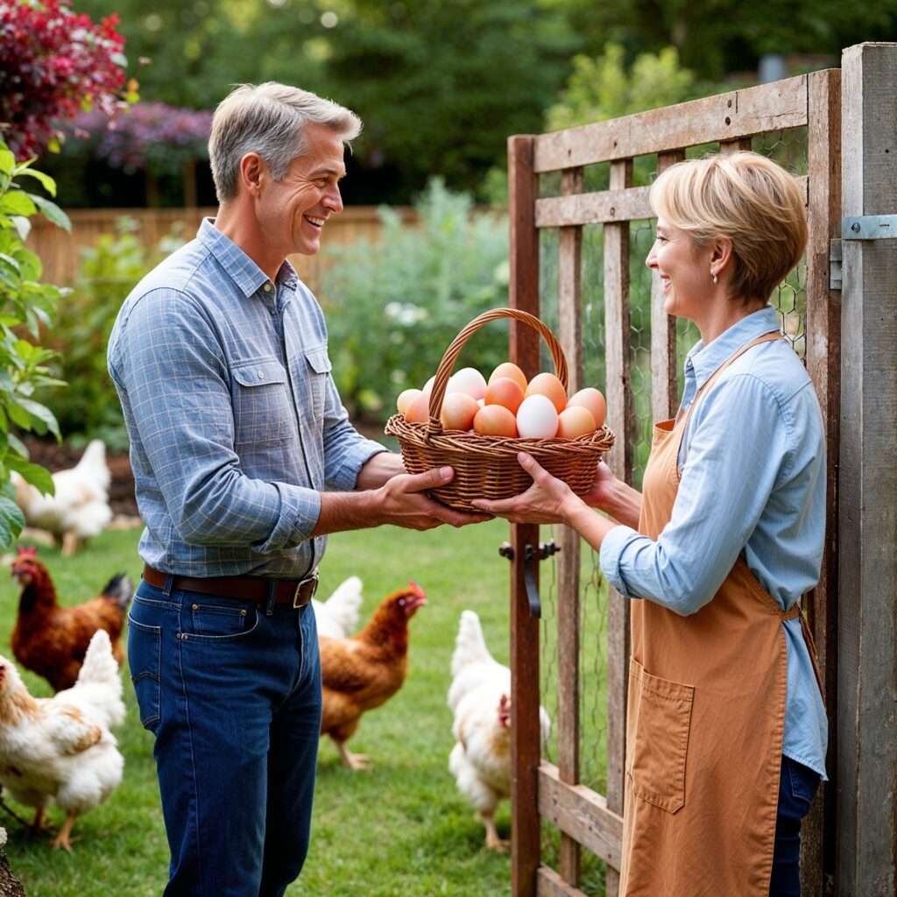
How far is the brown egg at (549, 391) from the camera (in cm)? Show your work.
Edge pixels: (529, 381), (567, 400)
Physical span ≈ 8.9 cm
Span in the image = sqrt((567 - 529)^2 + (400 - 381)^2) = 42 px
Focal length ≈ 1170 px
Distance from the camera = focal length * physical span / span in the image = 1170 * 8.9 / 42 = 247.9 cm
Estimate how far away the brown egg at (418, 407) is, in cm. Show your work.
Edge pixels: (425, 392), (413, 423)
Physical span ≈ 6.9 cm
Span in the image = sqrt((425 - 413)^2 + (423 - 392)^2) = 33 px
Distance from the camera = focal length * physical span / span in the image = 1170 * 6.9 / 33 = 244.6 cm
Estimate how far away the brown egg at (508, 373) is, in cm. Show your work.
Edge pixels: (490, 374), (527, 384)
Physical span ≈ 8.3 cm
Span in the image = sqrt((527 - 490)^2 + (384 - 374)^2) = 38 px
Distance from the camera = focal length * physical span / span in the image = 1170 * 8.3 / 38 = 255.6 cm
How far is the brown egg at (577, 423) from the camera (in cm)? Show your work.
Edge pixels: (558, 425), (596, 425)
Physical span ≈ 7.5 cm
Span in the image = 596 - 558 = 38 px
Distance from the camera = focal length * physical span / span in the image = 1170 * 7.5 / 38 = 230.9 cm
